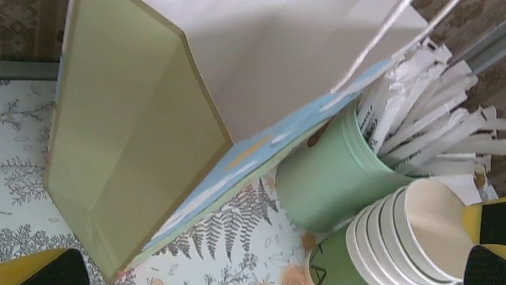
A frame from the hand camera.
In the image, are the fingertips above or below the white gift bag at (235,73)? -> below
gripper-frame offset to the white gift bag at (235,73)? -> 3.7 centimetres to the left; 6.3 centimetres down; 32.8 centimetres forward
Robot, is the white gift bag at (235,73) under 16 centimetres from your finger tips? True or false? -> false
